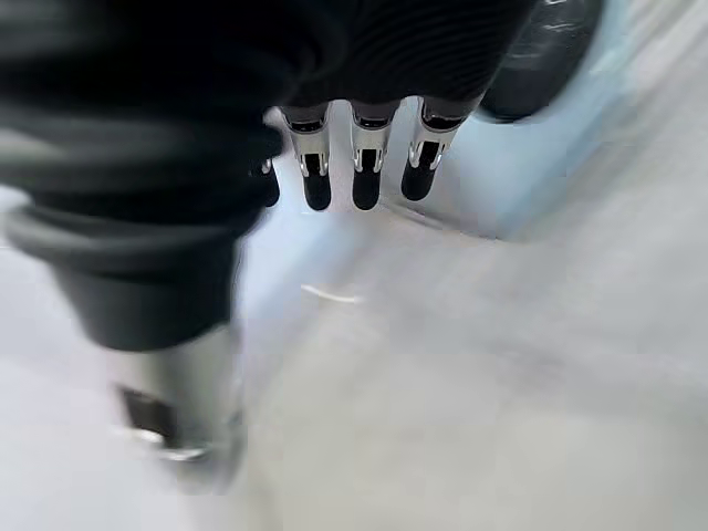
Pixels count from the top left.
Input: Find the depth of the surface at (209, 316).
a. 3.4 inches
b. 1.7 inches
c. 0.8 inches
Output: a.
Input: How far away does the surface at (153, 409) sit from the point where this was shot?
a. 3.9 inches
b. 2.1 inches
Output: a.
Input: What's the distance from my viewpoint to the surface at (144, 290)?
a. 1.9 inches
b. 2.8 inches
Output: b.
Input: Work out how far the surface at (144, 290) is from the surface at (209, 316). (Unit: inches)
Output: 0.7 inches
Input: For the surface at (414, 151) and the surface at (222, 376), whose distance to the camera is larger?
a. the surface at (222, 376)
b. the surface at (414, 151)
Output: b.
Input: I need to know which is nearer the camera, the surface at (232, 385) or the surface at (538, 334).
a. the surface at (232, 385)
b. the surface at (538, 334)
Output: a.
